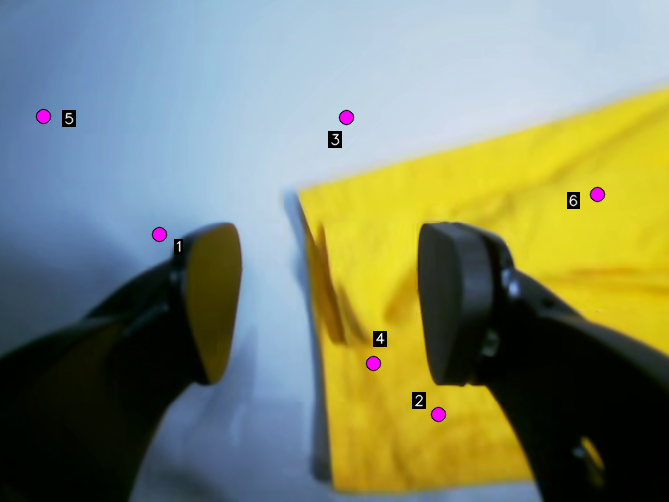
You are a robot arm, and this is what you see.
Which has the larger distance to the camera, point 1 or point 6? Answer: Point 1.
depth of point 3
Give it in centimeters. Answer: ~26.4 centimetres.
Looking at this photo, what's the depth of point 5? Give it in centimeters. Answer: ~32.8 centimetres.
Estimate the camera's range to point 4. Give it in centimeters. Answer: ~24.0 centimetres.
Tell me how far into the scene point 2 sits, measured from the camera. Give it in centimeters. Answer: ~22.8 centimetres.
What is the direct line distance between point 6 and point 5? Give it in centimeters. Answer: ~43.1 centimetres.
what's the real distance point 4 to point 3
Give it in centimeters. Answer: ~16.7 centimetres.
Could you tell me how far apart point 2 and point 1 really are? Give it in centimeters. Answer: ~23.5 centimetres.
